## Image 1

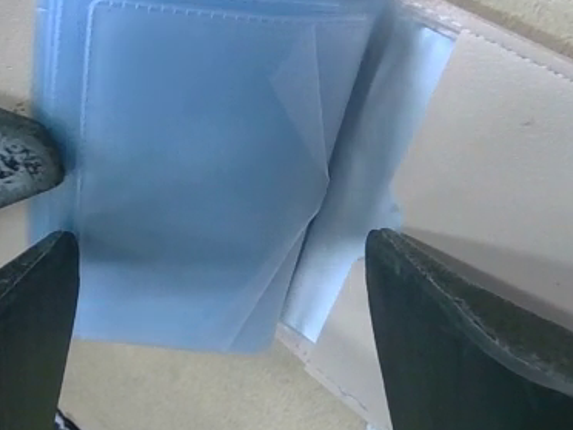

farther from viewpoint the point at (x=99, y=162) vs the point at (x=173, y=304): the point at (x=173, y=304)
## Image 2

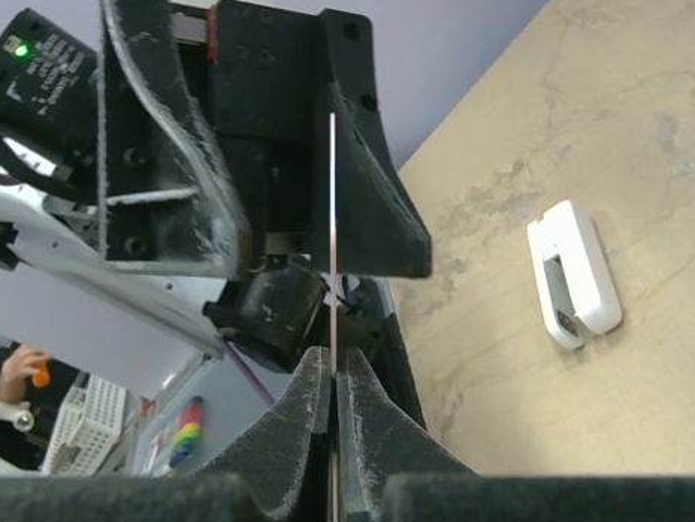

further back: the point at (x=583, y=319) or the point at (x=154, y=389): the point at (x=154, y=389)
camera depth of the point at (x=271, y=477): 7.5 centimetres
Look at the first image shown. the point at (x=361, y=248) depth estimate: 16.4 centimetres
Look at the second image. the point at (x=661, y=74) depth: 47.0 centimetres
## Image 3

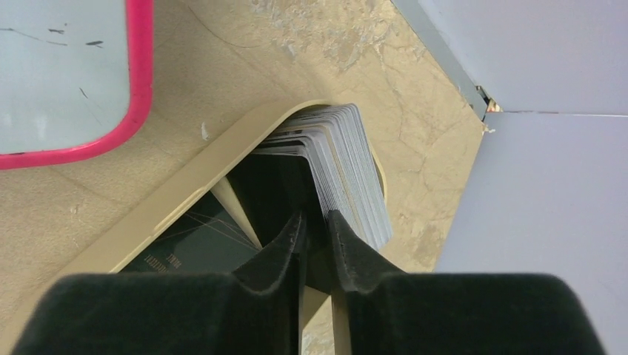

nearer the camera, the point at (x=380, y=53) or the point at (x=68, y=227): the point at (x=68, y=227)
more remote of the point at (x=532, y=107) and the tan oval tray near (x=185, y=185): the point at (x=532, y=107)
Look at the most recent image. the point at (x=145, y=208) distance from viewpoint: 14.2 centimetres
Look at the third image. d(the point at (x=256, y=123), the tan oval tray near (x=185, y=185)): 4.3 centimetres
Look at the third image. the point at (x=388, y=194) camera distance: 27.0 centimetres
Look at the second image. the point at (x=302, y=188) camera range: 26.0 centimetres
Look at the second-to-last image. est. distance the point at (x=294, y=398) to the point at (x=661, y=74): 45.9 centimetres
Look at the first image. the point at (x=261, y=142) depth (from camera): 13.5 centimetres
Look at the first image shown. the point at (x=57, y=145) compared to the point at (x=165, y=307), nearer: the point at (x=57, y=145)
